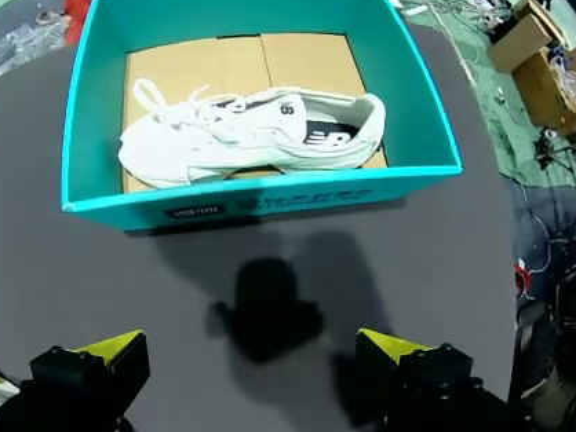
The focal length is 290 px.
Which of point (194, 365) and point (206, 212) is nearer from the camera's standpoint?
point (206, 212)

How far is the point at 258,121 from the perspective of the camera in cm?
26.1

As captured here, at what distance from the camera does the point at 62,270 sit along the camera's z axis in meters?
0.297

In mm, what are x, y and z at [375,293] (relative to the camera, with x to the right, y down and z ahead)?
(117, 100, 363)

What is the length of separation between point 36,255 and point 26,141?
19.1 centimetres

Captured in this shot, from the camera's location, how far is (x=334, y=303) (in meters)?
0.351

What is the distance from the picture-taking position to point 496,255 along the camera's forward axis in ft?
1.360

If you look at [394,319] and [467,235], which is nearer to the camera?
[394,319]

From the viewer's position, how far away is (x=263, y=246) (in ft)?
1.141

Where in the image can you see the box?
(259, 197)

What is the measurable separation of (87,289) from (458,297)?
52.9 centimetres

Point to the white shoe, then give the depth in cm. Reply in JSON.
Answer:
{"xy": [245, 136], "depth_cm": 25.3}

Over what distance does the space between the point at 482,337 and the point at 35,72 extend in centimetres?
92.1

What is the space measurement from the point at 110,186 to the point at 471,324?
0.555 metres

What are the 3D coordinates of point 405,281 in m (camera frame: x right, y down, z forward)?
(0.164, 0.087, 0.373)

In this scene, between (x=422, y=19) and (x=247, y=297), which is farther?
(x=422, y=19)

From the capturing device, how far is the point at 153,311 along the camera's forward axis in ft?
1.023

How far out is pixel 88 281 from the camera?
0.302 m

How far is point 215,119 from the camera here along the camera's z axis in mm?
263
